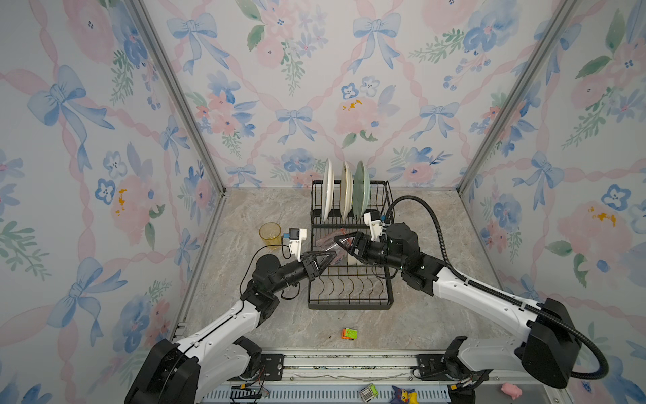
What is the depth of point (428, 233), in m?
1.07
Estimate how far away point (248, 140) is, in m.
1.06
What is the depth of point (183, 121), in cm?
94.4
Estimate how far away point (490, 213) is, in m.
1.06
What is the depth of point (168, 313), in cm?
86.4
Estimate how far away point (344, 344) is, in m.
0.80
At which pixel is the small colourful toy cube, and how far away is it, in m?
(347, 333), 0.793 m
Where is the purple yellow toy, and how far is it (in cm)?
(411, 394), 69.2 cm
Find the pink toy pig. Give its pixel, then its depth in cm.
(515, 392), 69.8 cm
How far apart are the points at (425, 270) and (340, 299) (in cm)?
38.8
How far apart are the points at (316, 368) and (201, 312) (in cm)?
43.0
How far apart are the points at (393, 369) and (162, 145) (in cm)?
102.3
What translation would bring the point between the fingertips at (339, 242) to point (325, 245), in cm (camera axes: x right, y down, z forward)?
-4.3, 1.1, 0.0
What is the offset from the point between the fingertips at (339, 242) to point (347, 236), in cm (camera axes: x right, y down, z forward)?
1.9, -2.2, -5.7
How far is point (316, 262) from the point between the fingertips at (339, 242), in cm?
10.3
